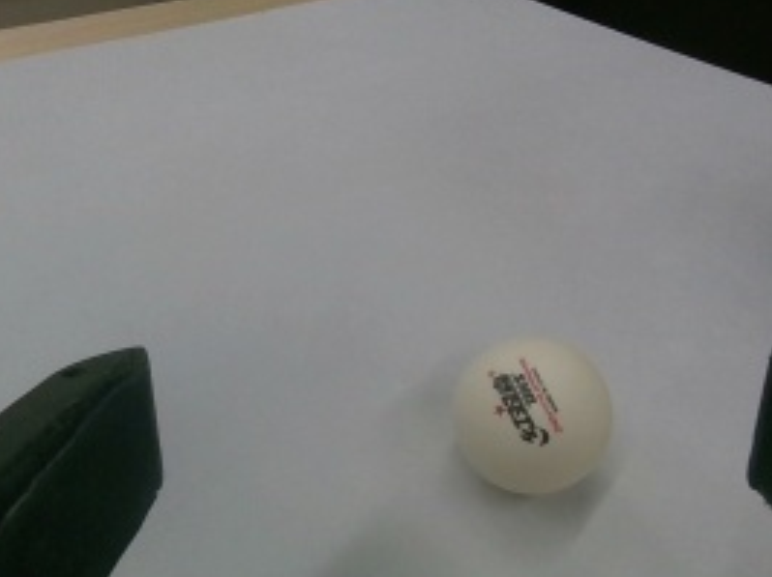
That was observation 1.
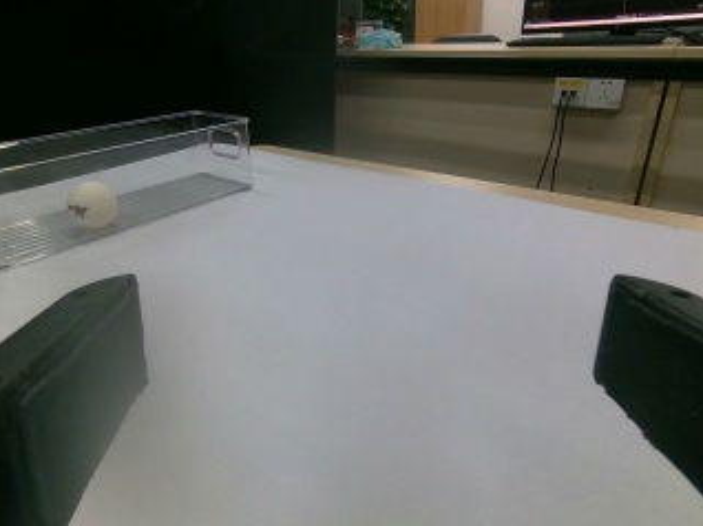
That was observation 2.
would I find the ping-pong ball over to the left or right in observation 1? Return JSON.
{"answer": "right"}
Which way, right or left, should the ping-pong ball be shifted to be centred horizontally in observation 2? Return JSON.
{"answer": "right"}
